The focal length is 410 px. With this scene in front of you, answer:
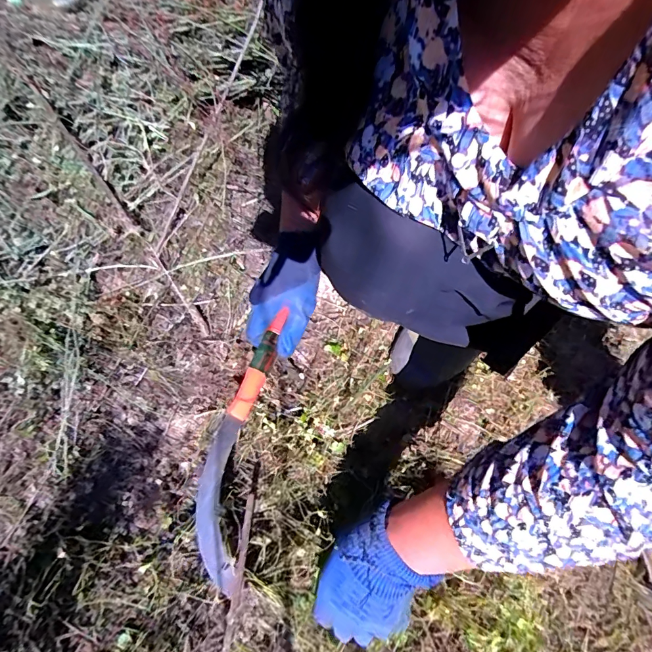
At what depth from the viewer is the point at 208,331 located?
0.576m

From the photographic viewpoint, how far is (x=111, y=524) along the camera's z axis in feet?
1.417

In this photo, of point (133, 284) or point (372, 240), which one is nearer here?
point (372, 240)

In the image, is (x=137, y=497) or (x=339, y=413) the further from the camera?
(x=339, y=413)

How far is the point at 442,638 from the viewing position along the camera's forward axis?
404 mm

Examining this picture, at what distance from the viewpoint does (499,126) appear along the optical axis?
0.221 metres

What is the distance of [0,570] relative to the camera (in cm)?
39.8

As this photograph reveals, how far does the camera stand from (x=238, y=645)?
1.261 ft

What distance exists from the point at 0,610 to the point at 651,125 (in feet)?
1.914

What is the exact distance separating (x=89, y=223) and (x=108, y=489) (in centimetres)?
36.0

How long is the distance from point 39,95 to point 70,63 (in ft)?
0.243

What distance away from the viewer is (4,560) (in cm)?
40.6

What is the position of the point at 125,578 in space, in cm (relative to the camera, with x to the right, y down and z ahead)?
(-19.4, 24.4, 39.5)

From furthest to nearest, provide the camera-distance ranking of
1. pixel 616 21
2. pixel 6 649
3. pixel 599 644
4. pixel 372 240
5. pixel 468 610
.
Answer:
pixel 599 644, pixel 468 610, pixel 6 649, pixel 372 240, pixel 616 21

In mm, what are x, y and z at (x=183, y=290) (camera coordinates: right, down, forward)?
(-201, -50, 574)

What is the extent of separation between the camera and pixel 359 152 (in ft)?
0.854

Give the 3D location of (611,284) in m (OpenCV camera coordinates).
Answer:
(0.133, -0.019, 0.190)

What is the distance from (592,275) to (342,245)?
0.157m

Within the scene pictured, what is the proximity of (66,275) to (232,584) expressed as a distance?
461 mm

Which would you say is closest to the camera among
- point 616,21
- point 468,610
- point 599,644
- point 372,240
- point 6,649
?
point 616,21

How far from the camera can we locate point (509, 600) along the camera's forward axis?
44.6 cm

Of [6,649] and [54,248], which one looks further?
[54,248]

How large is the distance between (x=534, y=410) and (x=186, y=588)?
50.0cm
